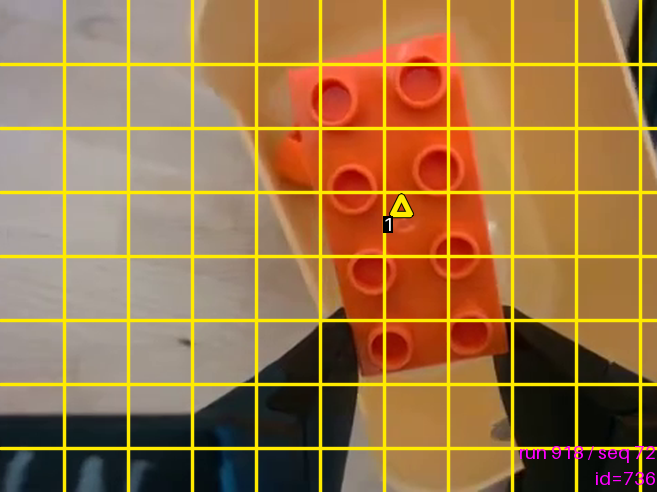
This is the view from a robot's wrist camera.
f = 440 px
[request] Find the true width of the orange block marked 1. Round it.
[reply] 3 cm.
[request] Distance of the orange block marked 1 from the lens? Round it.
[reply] 8 cm.
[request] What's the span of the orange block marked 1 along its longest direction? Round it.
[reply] 6 cm.
